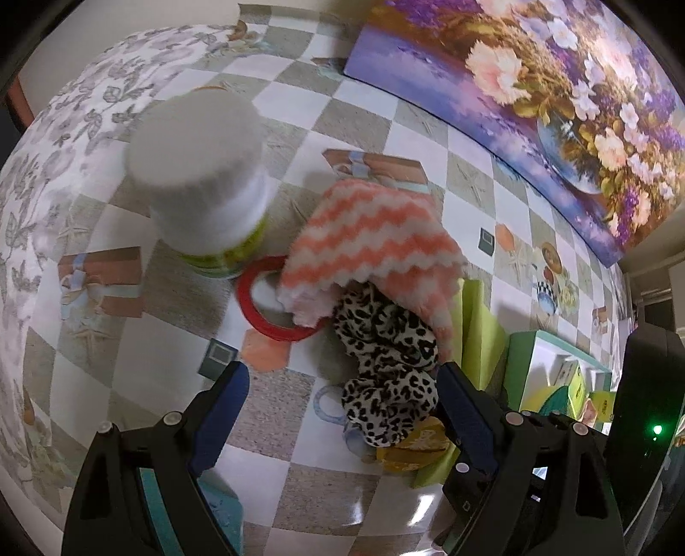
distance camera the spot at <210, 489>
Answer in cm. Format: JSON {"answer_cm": 11.9}
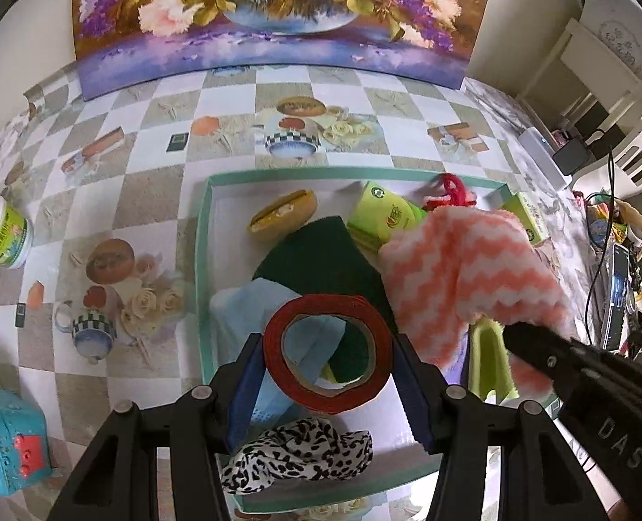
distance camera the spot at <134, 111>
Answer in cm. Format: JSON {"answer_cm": 24.1}
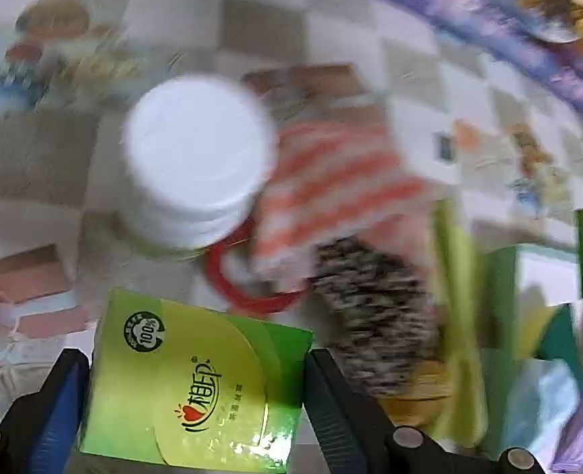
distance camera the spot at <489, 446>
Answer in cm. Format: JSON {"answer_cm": 26.5}
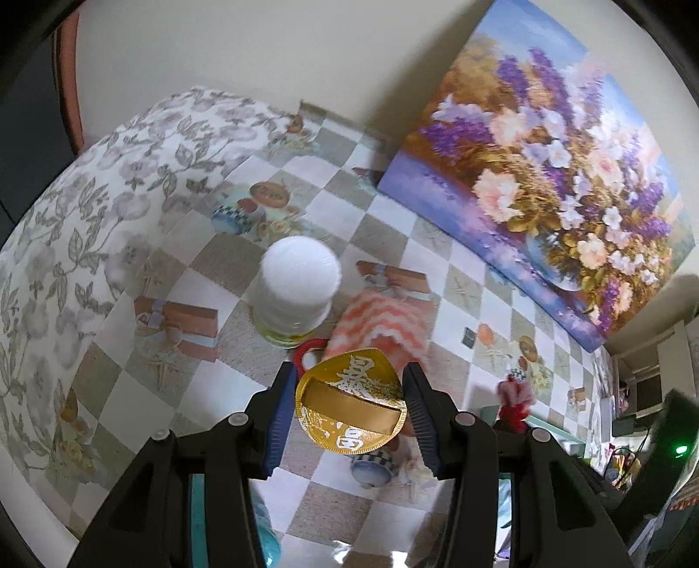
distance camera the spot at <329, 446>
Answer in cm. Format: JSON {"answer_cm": 11.0}
